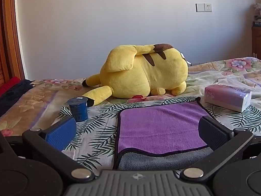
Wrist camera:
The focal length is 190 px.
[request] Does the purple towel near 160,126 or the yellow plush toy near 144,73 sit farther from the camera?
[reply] The yellow plush toy is the more distant one.
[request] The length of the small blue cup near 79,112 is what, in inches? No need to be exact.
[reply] Around 3 inches, longest side.
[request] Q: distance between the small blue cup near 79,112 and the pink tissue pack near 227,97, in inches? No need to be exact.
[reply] Looks like 18 inches.
